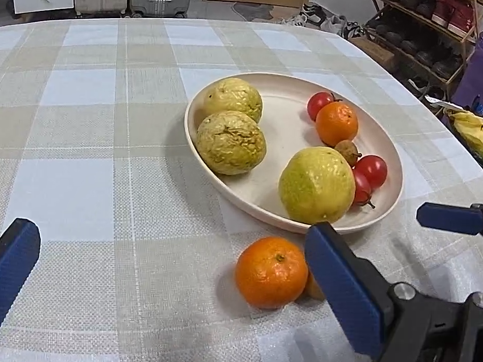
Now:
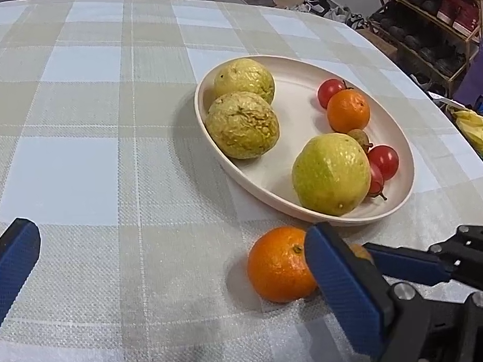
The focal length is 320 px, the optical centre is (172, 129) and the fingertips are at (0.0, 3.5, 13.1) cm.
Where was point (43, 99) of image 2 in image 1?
[42, 122]
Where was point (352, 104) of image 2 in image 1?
[339, 116]
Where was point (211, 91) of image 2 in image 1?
[201, 111]
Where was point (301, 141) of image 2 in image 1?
[288, 155]
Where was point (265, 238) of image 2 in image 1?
[251, 248]
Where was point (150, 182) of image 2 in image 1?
[143, 199]
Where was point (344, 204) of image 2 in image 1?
[328, 214]
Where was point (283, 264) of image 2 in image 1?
[267, 272]
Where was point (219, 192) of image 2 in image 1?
[209, 206]
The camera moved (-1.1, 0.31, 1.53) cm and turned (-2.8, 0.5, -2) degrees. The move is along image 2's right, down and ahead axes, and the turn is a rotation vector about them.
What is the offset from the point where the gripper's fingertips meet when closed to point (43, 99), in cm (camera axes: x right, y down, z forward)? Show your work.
Same point in image 1: (42, 122)
Lens distortion: small
Corrected for the turn = (42, 122) rotated by (2.8, -0.5, 2) degrees = (39, 102)
Parallax in x = 39 - 43 = -4 px, too small to triangulate
Depth by eye ~ 32.3 cm
Right of the camera ~ -13.8 cm
Down from the camera ~ -3.3 cm
From the fingertips = (right, down, depth) - fingertips = (-13.8, -3.3, 32.3) - (0.0, 3.5, 13.1) = (-13.8, -6.8, 19.2) cm
Between the fingers? no
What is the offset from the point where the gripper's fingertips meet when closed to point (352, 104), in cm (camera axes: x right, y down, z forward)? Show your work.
Same point in image 1: (339, 116)
Lens distortion: too large to triangulate
Depth by eye ~ 30.1 cm
Right of the camera ~ 19.2 cm
Down from the camera ~ -2.7 cm
From the fingertips = (right, down, depth) - fingertips = (19.2, -2.7, 30.1) - (0.0, 3.5, 13.1) = (19.2, -6.2, 17.0) cm
Between the fingers? no
